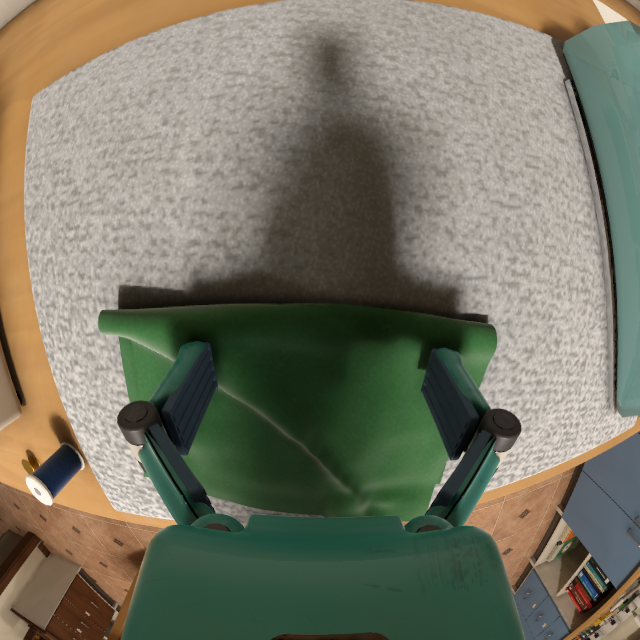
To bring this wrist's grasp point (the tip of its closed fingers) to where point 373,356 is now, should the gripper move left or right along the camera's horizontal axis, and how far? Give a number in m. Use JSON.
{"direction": "right", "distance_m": 0.026}

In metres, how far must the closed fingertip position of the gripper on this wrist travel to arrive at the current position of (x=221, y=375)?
0.047

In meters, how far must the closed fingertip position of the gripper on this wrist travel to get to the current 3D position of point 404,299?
0.053

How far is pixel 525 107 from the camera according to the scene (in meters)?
0.122

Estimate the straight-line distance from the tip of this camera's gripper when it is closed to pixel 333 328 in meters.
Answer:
0.020

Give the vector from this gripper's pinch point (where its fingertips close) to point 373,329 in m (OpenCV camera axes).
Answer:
(0.025, -0.017, 0.010)

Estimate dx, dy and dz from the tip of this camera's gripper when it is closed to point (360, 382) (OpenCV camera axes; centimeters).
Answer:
(2.0, 1.1, 2.0)

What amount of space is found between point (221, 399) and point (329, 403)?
0.058 metres

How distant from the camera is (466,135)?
128 millimetres

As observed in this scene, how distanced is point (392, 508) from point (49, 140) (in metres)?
0.330

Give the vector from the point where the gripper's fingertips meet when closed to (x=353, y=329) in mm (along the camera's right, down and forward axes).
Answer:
(15, -17, 10)

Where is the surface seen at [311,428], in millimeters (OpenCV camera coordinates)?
(-4, 57, 154)

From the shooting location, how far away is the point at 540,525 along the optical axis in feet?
4.235

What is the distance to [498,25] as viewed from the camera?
0.353 ft

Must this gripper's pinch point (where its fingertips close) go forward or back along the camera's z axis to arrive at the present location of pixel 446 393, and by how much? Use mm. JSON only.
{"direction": "back", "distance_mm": 23}

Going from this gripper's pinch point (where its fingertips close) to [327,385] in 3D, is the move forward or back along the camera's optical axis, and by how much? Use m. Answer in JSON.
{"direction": "forward", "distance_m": 0.020}

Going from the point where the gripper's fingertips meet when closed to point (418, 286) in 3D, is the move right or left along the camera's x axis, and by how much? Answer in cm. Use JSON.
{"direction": "right", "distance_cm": 4.8}

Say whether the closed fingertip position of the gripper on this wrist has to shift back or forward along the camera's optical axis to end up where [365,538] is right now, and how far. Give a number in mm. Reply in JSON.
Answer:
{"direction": "back", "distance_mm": 87}

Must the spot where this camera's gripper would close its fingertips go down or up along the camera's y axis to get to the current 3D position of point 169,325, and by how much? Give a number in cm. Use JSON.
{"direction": "up", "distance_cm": 1.9}

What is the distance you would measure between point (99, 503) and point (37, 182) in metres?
0.272
